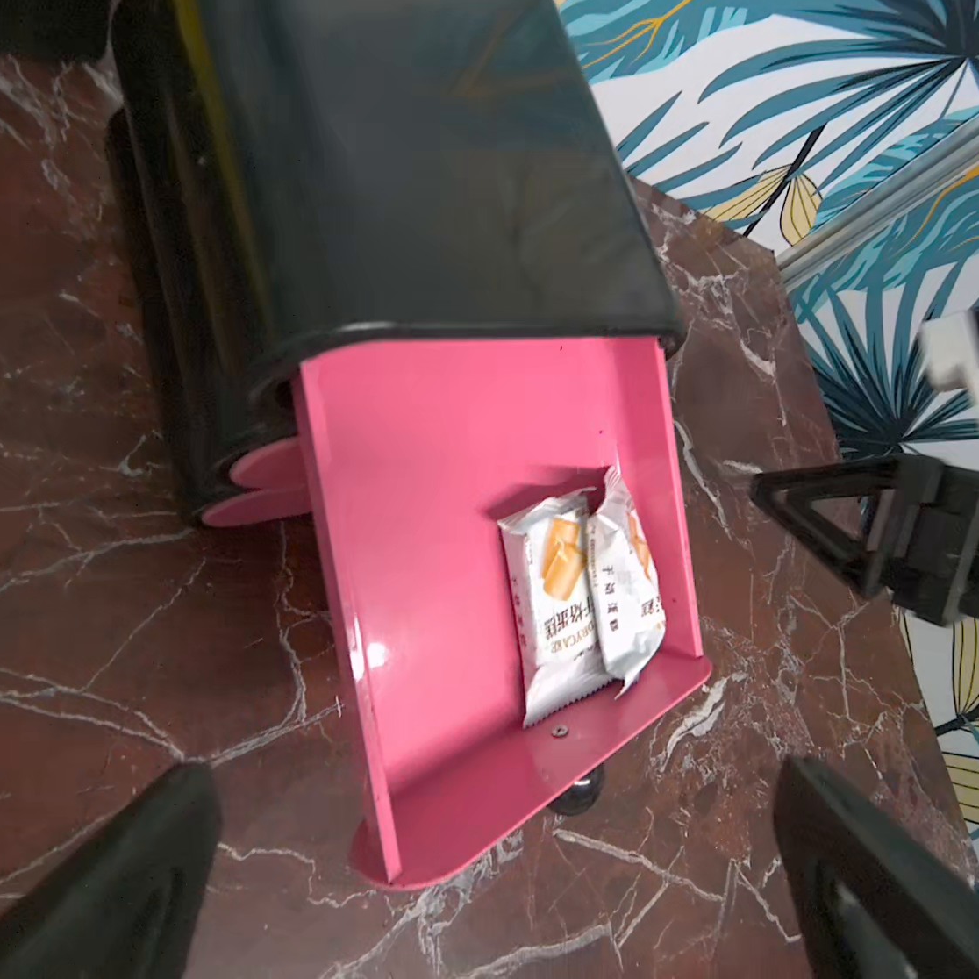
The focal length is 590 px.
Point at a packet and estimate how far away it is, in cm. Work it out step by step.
Position in the image: (546, 531)
Opposite edges: (543, 501), (567, 703)
Span in the image = sqrt((567 - 543)^2 + (703 - 501)^2) = 203 px
Actual span: about 8.2 cm
Depth = focal length * actual span / span in the image = 590 * 8.2 / 203 = 23.8 cm
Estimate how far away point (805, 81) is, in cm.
60.0
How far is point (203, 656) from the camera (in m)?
0.27
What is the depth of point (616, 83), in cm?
57.2
